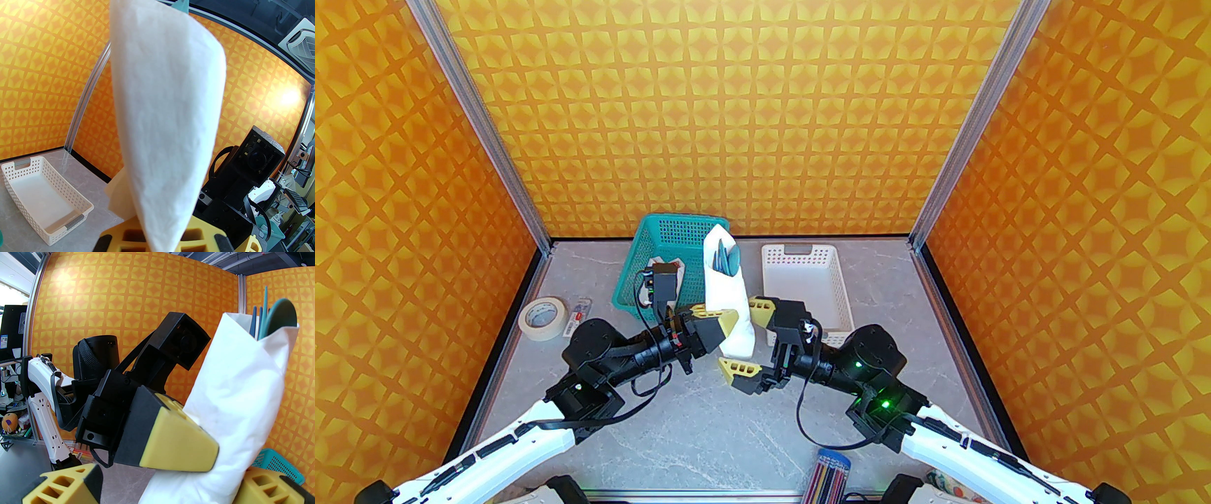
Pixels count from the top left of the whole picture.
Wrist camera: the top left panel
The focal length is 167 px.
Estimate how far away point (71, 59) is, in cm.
57.4
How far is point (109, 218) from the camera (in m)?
0.523
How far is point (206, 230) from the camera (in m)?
0.061
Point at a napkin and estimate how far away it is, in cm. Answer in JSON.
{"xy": [167, 110], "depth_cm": 4.5}
